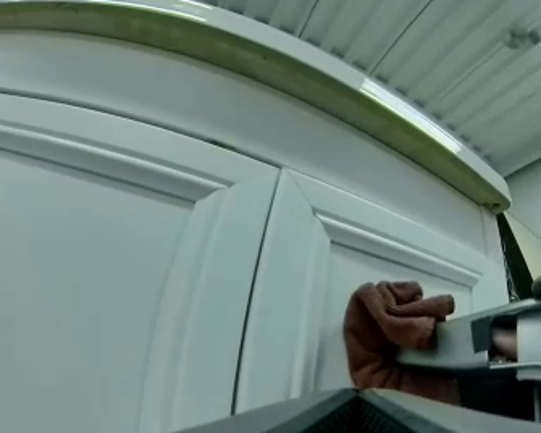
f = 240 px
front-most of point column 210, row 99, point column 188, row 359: Point column 188, row 359
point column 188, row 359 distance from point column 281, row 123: 204 millimeters
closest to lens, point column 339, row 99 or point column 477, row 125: Point column 339, row 99
